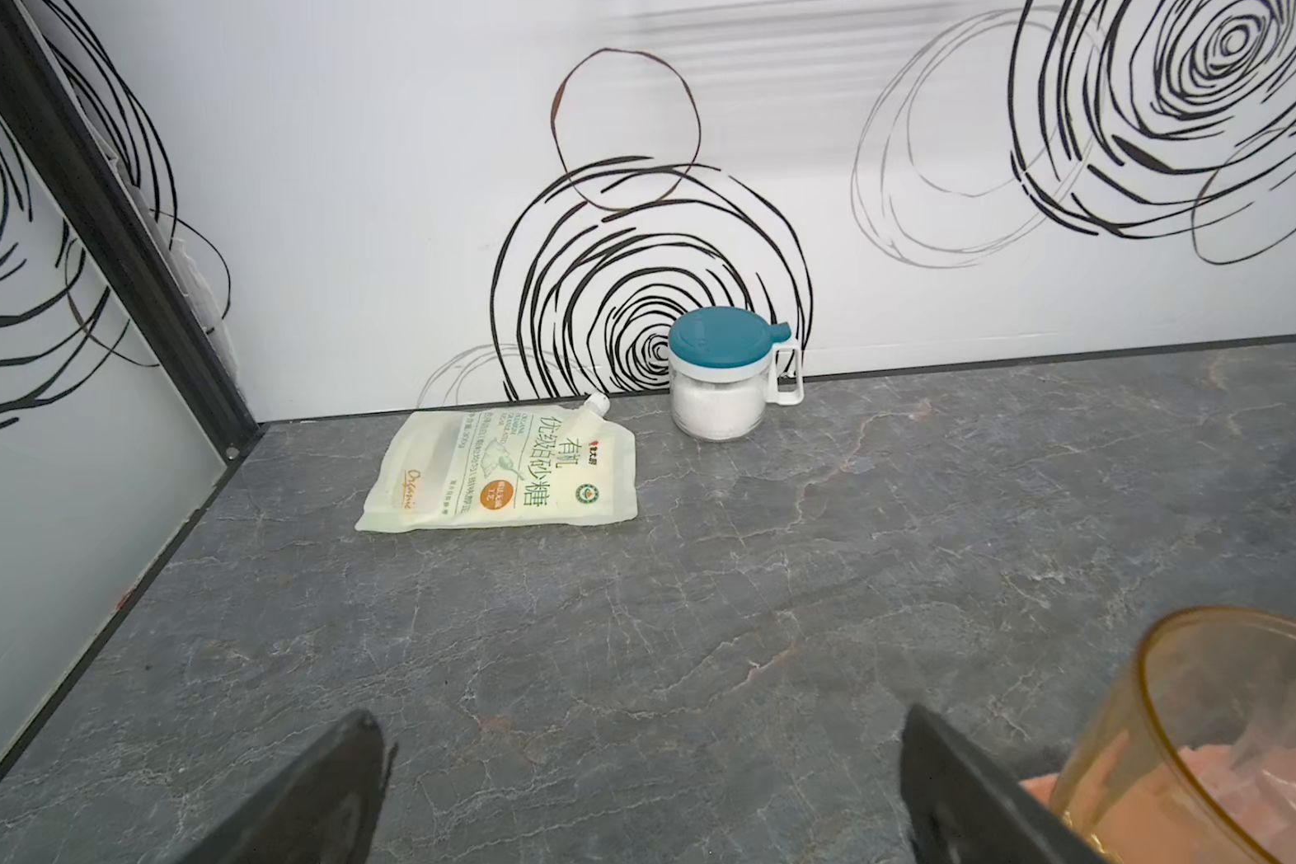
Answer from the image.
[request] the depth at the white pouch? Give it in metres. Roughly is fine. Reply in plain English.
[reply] The white pouch sits 0.44 m from the camera.
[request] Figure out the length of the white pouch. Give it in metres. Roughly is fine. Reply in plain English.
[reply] From one end to the other, the white pouch is roughly 0.20 m.
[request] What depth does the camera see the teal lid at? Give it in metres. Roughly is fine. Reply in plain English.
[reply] The teal lid is at a depth of 0.44 m.
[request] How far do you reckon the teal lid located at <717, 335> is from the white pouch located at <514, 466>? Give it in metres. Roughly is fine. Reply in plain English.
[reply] Between the teal lid located at <717, 335> and the white pouch located at <514, 466>, the distance is 0.19 m.
